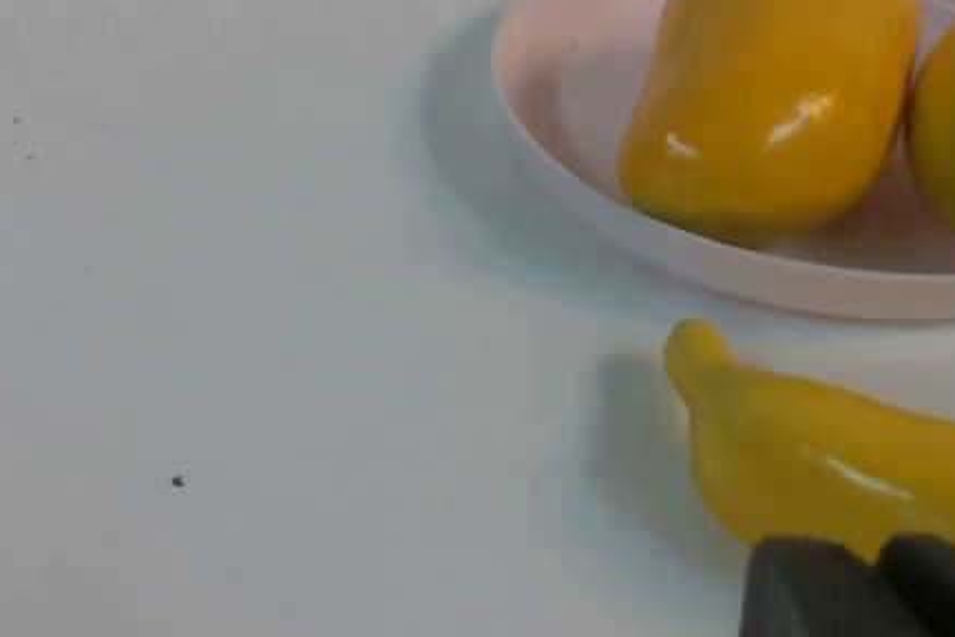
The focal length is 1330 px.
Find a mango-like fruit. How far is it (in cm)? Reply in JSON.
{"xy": [770, 109], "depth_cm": 30.7}
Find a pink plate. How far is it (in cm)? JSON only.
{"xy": [573, 43], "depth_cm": 40.9}
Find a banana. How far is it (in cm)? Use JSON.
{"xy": [799, 456], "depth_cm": 24.6}
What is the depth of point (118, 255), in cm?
35.0
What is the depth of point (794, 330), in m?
0.317
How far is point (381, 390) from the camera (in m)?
0.308
